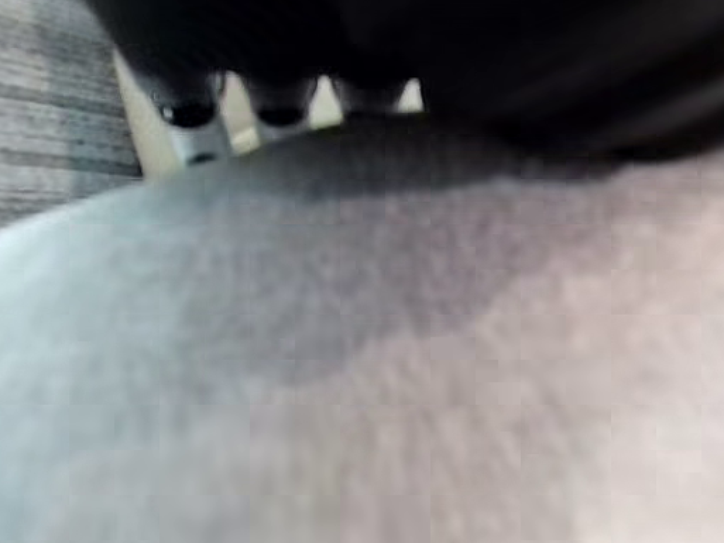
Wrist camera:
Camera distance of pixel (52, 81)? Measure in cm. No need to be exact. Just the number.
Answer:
35
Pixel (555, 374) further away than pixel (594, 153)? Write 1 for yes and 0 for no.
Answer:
0
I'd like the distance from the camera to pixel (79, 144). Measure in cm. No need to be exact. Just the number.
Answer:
35
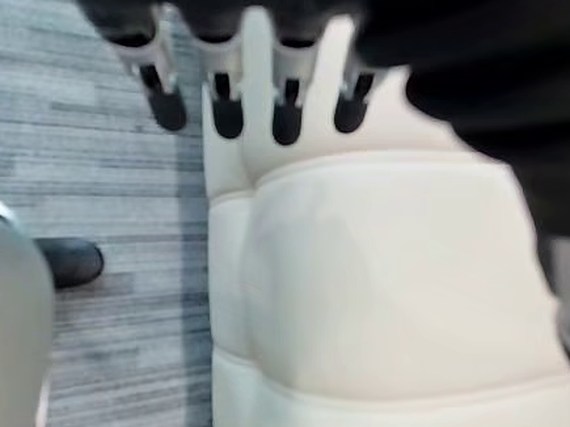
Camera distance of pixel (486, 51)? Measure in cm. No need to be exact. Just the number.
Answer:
8
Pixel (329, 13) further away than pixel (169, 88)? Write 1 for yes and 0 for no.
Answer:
0
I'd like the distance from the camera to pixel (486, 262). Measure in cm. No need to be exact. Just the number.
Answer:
33
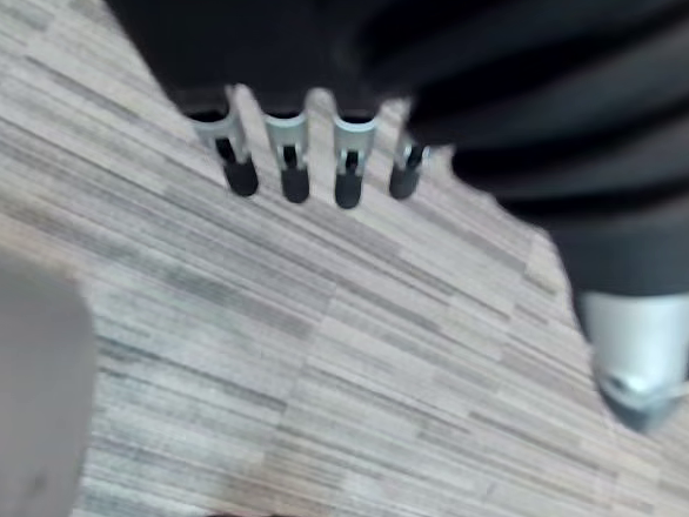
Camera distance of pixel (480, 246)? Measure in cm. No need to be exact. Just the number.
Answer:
74
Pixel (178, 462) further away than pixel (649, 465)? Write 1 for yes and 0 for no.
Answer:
0
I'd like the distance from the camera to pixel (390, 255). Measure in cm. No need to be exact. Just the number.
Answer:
67
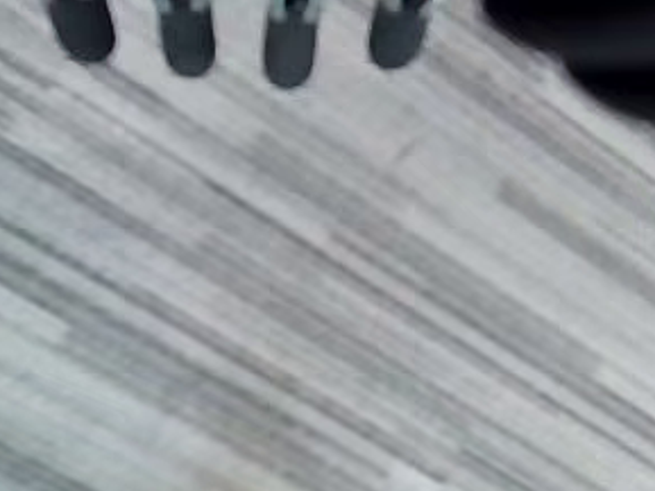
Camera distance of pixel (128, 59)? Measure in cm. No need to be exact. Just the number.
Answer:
61
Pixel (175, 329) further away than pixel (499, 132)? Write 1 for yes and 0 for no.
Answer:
0
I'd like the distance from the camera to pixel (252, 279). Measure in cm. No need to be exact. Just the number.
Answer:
63
